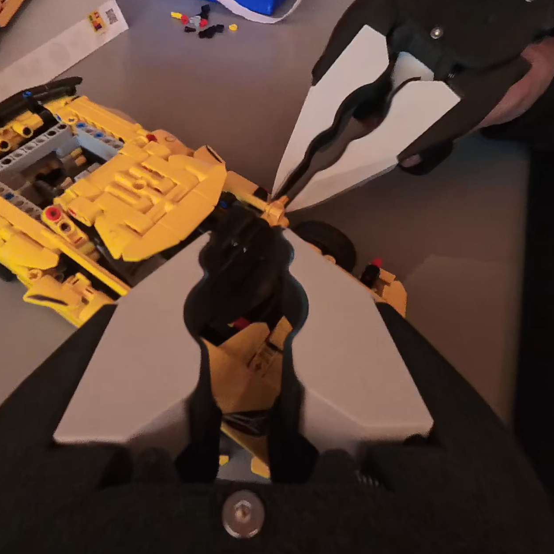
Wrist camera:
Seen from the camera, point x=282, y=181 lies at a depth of 19.9 centimetres.
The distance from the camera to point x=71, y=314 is 15.7 centimetres.
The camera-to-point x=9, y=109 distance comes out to 20.0 centimetres.
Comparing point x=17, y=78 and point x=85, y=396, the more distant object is point x=17, y=78.
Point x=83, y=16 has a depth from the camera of 32.6 centimetres.
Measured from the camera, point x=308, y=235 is 20.0 centimetres away.
